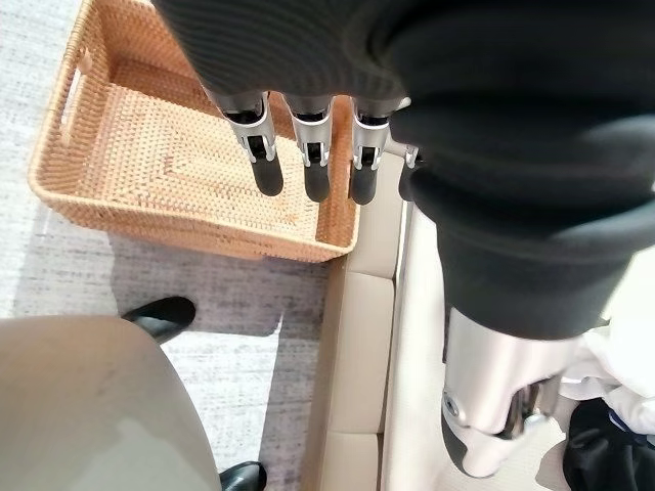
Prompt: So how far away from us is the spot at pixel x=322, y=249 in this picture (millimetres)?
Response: 453 millimetres

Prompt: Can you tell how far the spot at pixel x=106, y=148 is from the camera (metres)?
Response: 0.445 metres

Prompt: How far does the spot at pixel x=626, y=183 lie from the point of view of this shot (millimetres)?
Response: 49 millimetres

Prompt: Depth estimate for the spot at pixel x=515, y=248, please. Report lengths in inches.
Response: 2.3 inches

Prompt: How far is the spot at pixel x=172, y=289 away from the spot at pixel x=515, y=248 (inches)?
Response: 23.0 inches

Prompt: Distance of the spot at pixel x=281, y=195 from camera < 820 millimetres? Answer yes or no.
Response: yes

